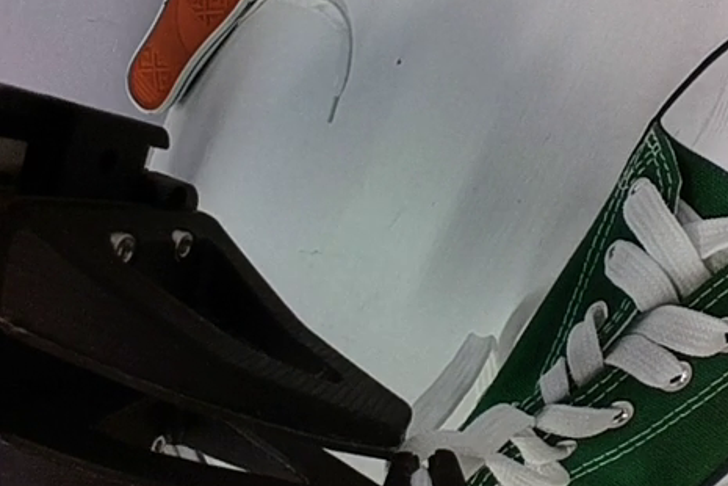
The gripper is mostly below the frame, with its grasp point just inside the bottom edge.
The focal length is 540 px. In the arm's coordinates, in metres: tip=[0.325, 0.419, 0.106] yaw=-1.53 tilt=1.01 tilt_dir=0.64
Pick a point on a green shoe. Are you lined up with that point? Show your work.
Green shoe: at (714, 301)
Where the gripper would land if lowered vertically: (552, 437)
Error right in the picture ≈ 0.040 m
Error up in the picture ≈ 0.031 m
Picture right, in the arm's axes = (cos(yaw), sin(yaw)) = (cos(-1.53), sin(-1.53)) = (0.041, -0.999)
Picture up, in the arm's axes = (-sin(yaw), cos(yaw)) = (0.999, 0.041)
Move = error right * picture right + error up * picture up = 0.040 * (0.041, -0.999) + 0.031 * (0.999, 0.041) = (0.033, -0.039) m
Goal = tip + move = (0.325, 0.419) + (0.033, -0.039) = (0.358, 0.380) m
Distance to move = sqrt(0.033^2 + (-0.039)^2) = 0.051 m
Lined up (within 0.02 m)? 0.051 >= 0.02, so no
